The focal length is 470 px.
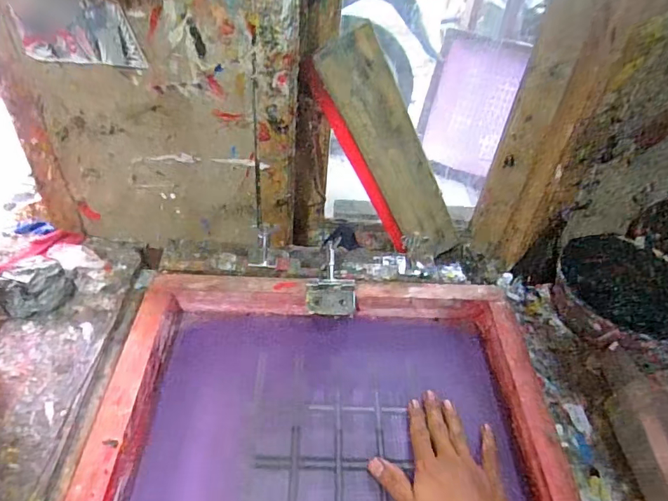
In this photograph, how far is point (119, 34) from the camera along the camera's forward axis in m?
0.57

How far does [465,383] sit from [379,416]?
114mm

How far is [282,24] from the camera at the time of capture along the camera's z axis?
1.875 feet

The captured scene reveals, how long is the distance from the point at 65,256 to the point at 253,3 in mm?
399

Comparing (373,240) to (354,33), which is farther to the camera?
(373,240)

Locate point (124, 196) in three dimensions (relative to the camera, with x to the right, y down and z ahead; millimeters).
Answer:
(-320, -82, 726)

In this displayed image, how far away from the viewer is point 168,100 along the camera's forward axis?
63.0 cm

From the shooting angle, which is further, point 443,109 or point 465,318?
point 443,109

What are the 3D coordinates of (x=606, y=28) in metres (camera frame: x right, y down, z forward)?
(0.354, -0.288, 0.616)

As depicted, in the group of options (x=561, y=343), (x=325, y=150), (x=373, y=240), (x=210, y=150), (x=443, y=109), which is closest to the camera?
(x=561, y=343)

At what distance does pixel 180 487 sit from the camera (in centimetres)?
46.3

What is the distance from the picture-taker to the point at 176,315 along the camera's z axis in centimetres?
60.5

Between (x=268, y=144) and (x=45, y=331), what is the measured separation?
374mm

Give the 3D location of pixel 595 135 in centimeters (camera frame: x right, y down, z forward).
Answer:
(38.3, -16.9, 69.5)

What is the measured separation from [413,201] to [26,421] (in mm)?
626

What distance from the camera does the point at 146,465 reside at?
1.547ft

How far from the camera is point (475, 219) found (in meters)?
0.89

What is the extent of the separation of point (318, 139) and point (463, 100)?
1.64 meters

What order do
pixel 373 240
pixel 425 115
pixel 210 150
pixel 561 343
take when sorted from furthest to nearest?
pixel 425 115
pixel 373 240
pixel 210 150
pixel 561 343

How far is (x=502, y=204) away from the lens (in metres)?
0.84

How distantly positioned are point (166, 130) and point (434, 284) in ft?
1.40

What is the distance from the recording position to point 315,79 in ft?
2.22

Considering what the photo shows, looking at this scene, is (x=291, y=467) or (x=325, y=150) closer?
(x=291, y=467)
